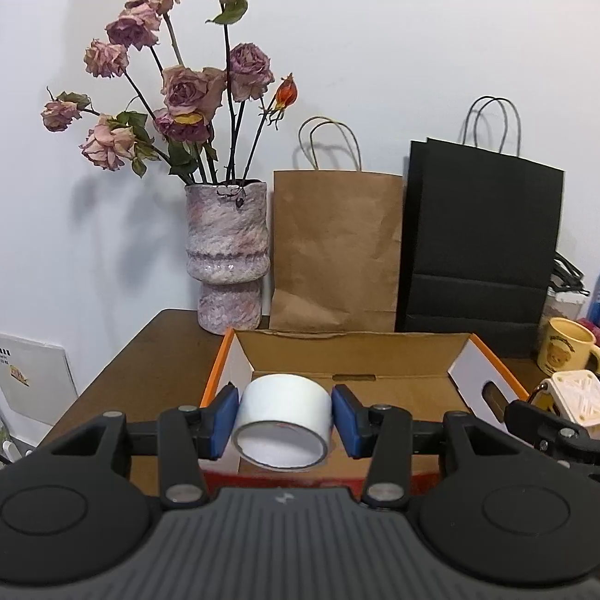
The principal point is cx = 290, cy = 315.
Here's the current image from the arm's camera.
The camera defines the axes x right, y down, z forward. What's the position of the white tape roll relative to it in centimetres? (-0.1, 4.0, 12.3)
